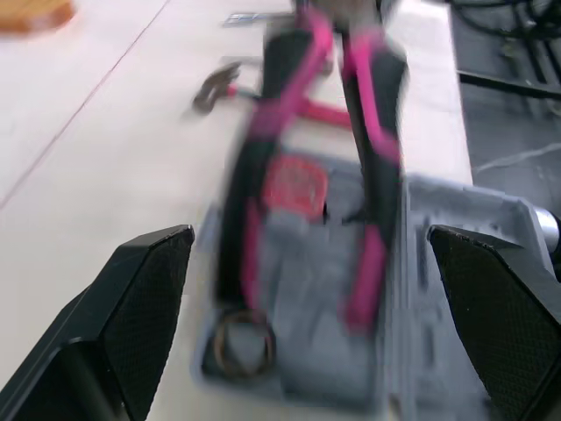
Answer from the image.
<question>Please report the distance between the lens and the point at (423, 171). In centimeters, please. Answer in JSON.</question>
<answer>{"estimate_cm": 33.0}</answer>
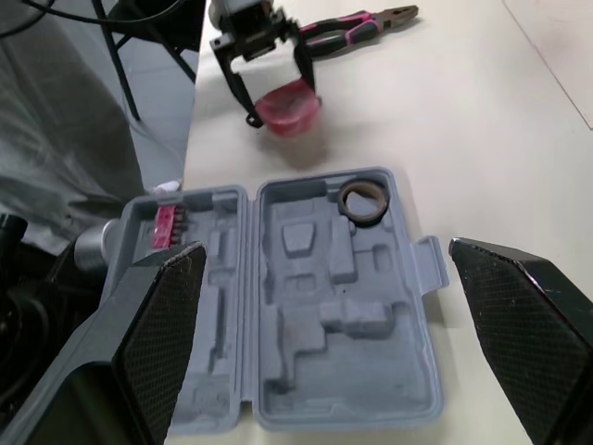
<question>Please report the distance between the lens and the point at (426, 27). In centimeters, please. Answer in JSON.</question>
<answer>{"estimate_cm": 44.4}</answer>
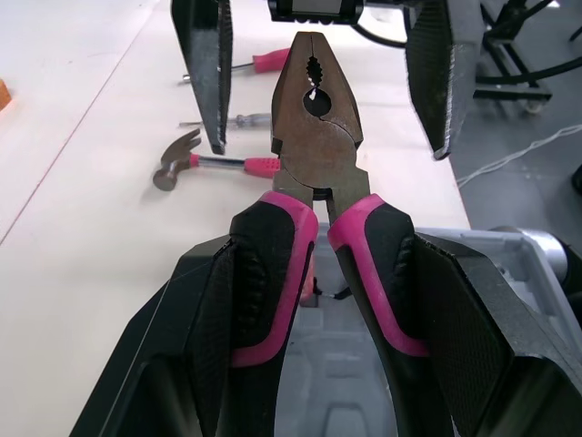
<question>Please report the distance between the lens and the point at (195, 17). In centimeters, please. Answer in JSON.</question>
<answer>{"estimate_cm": 10.1}</answer>
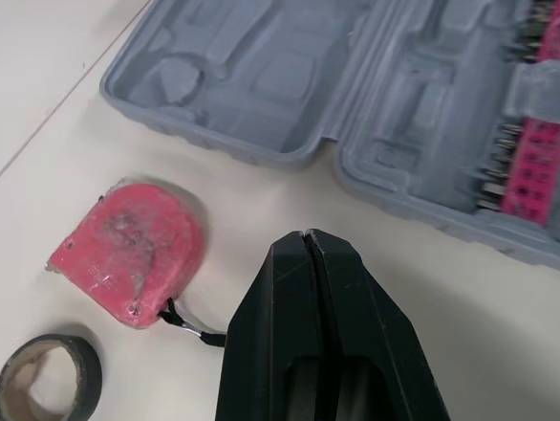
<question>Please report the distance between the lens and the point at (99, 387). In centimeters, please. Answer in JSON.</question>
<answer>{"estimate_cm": 15.9}</answer>
